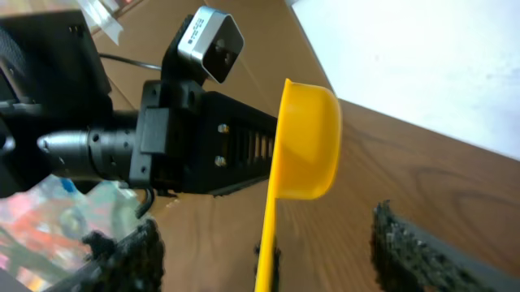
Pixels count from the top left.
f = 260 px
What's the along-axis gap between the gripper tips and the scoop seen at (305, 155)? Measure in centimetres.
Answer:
4.1
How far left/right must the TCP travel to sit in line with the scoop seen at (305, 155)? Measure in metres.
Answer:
right 0.023
